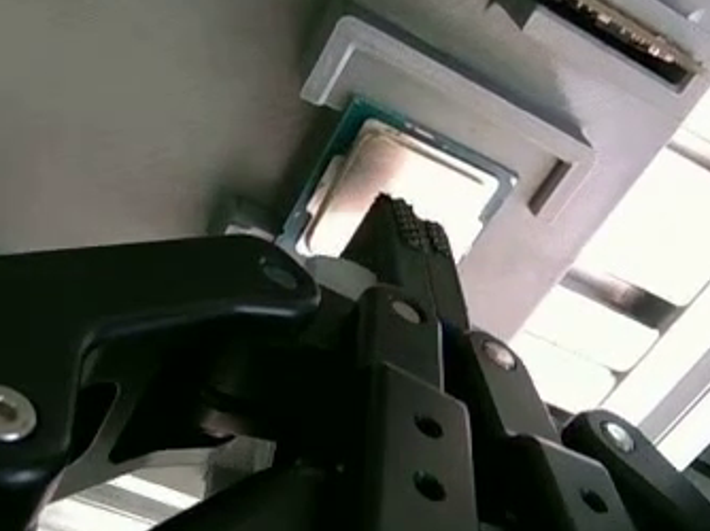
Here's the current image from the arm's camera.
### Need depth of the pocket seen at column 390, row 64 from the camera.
15.8 centimeters

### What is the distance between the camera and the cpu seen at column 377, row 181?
16.6 centimeters

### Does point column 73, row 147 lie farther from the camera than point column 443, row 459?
Yes

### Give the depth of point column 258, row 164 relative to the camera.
17.8 centimeters

